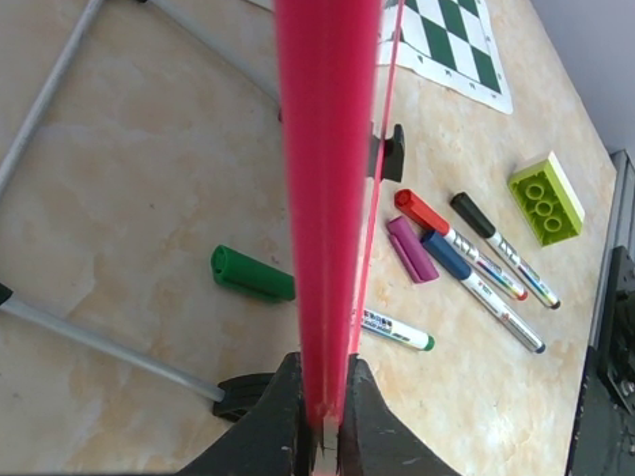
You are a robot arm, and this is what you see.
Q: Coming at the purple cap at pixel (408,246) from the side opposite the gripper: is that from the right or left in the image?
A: right
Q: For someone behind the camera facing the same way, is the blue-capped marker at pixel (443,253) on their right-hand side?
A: yes
